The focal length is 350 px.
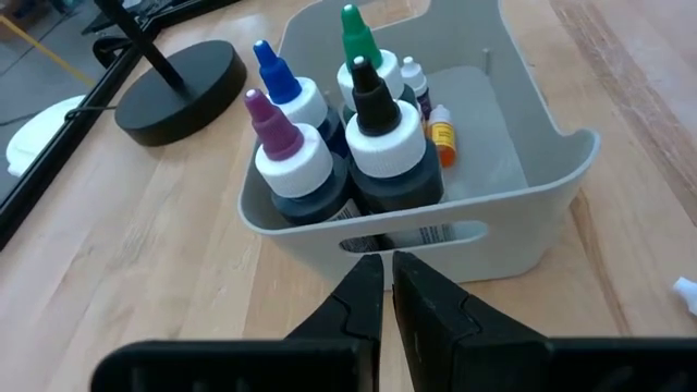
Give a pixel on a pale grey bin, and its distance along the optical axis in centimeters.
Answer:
[523,207], 11.8 centimeters

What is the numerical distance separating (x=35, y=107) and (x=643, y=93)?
13.456 feet

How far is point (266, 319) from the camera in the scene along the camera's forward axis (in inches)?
8.13

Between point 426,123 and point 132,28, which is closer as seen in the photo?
point 426,123

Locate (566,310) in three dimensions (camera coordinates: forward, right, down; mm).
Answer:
(159, 98, 50)

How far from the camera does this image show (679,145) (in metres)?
0.189

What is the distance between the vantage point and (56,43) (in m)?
4.083

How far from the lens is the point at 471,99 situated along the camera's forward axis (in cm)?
25.9

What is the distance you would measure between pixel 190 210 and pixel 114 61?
0.388 m

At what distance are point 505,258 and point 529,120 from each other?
78 mm

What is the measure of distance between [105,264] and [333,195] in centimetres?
24.6

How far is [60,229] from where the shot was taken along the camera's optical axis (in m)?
0.335

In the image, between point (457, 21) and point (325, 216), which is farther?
point (457, 21)

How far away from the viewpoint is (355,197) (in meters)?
0.150

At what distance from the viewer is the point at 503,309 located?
0.553 feet

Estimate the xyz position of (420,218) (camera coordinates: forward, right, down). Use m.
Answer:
(0.122, 0.024, 0.006)

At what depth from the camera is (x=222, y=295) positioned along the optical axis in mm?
227

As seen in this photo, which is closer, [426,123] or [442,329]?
[442,329]
